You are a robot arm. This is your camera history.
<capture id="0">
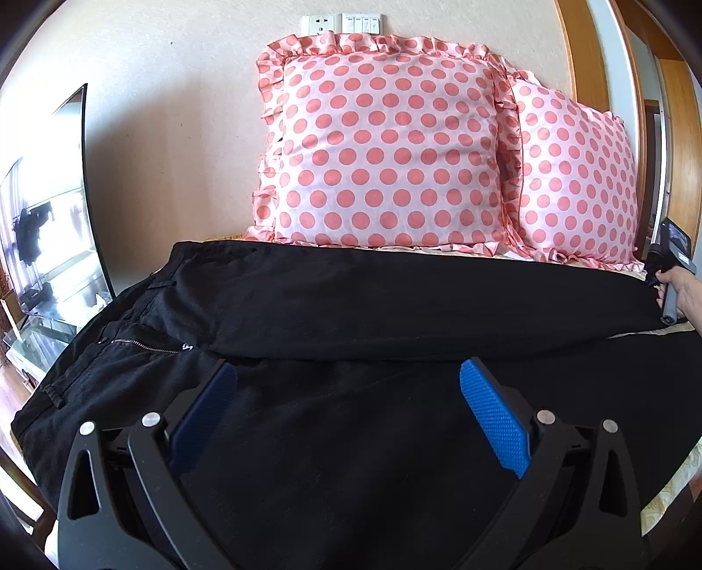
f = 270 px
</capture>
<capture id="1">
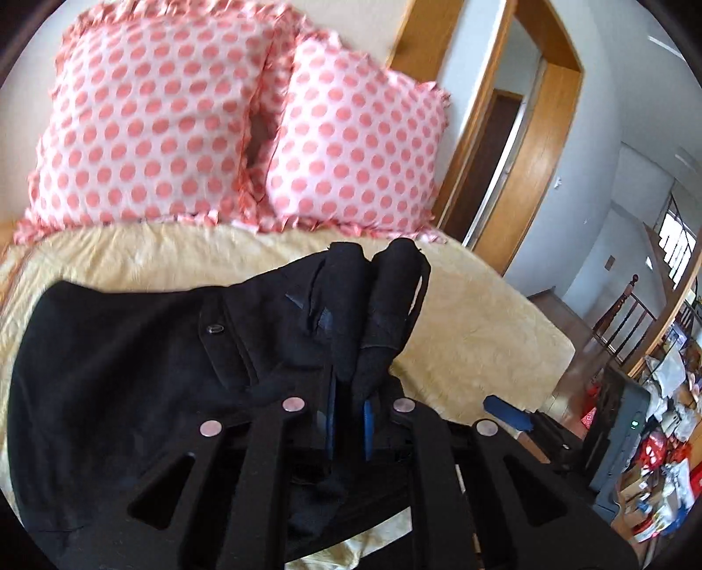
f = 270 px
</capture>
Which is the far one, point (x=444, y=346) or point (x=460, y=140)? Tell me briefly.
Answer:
Point (x=460, y=140), I'd say.
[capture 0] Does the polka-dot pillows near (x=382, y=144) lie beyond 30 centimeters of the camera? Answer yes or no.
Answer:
yes
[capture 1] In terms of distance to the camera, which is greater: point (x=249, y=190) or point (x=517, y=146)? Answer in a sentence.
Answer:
My answer is point (x=517, y=146).
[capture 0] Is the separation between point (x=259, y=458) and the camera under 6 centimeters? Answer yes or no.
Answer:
no
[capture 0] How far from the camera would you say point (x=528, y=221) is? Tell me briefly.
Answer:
42.5 centimeters from the camera.
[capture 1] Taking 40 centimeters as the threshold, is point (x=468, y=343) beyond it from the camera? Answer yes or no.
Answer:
no
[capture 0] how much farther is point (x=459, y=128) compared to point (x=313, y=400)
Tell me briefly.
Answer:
21.1 centimeters.
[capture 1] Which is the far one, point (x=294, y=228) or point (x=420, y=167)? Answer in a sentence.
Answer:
Point (x=420, y=167) is more distant.
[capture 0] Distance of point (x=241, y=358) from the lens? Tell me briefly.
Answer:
About 19.0 centimeters.
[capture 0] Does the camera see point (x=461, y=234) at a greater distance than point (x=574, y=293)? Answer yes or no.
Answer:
yes
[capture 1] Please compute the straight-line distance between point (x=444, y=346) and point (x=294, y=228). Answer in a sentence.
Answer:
They're about 30.6 centimeters apart.
